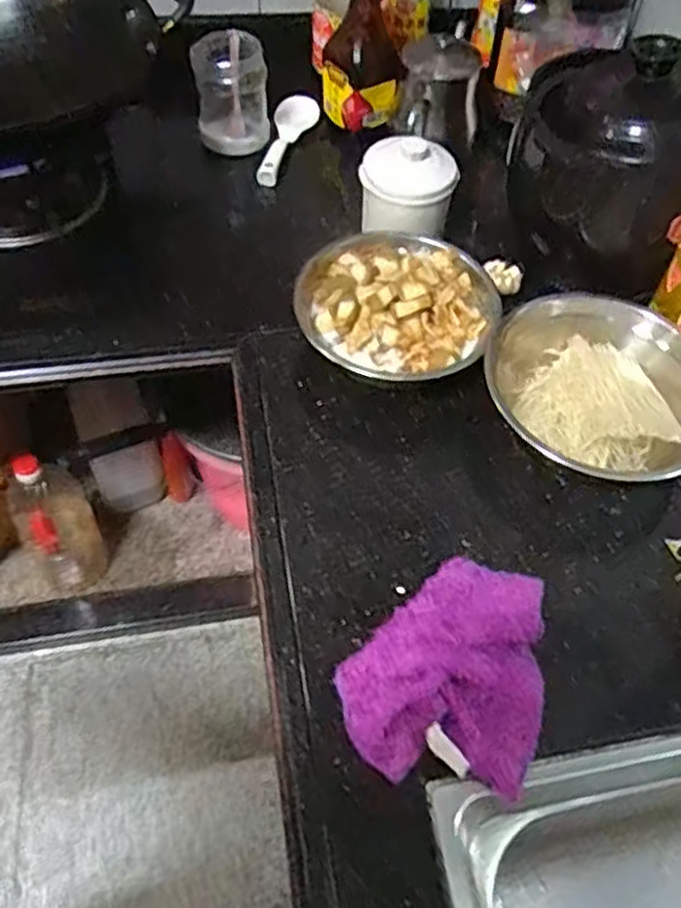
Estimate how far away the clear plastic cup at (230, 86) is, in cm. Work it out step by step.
Endpoints: (225, 29), (240, 158)
True size ≈ 17.8 cm
Size in pixels = √((240 - 225)² + (158 - 29)²) = 130 px
Focal length ≈ 760 px
Depth = focal length · true size / size in pixels = 760 · 17.8 / 130 = 104.1 cm
